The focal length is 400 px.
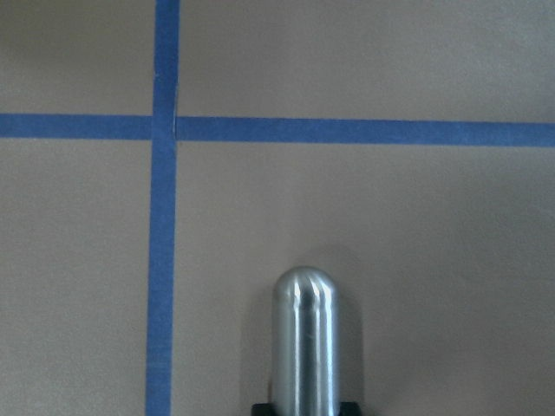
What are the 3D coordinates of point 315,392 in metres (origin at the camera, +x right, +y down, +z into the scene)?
(0.013, 0.064, 0.142)

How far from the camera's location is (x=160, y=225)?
0.16 m

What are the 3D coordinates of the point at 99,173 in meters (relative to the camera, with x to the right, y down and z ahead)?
(-0.070, -0.014, 0.158)

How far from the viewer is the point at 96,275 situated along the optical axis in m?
0.16

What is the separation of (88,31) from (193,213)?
0.08m

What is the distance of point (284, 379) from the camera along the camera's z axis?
0.15 metres

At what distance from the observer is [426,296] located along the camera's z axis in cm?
15.9

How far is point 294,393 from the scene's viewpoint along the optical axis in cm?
14.3

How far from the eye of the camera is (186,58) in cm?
16.0

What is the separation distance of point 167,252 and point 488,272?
0.416ft

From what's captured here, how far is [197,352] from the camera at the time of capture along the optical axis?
0.16 metres

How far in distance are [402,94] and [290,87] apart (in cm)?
4.5

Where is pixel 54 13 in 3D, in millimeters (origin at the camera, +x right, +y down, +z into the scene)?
(-89, -79, 160)

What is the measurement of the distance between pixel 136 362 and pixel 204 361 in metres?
0.03

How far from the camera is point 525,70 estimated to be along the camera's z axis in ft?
0.53

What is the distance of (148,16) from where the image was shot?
16.1 centimetres

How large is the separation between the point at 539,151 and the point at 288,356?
0.13m

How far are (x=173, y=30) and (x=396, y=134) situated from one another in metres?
0.10
